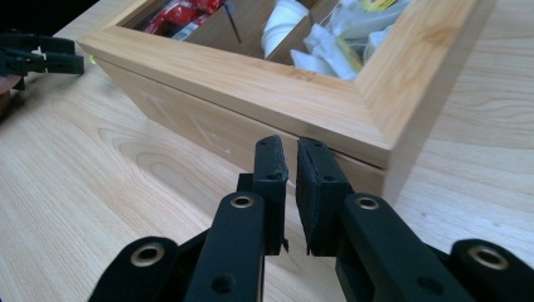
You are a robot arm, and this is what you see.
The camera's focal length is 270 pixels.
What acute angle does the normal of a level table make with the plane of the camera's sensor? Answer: 52 degrees.
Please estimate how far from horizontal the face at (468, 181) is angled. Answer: 0 degrees.
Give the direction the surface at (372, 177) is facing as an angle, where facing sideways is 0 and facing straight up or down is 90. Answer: 2 degrees.
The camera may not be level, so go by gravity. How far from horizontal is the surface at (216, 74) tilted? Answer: 1 degree.
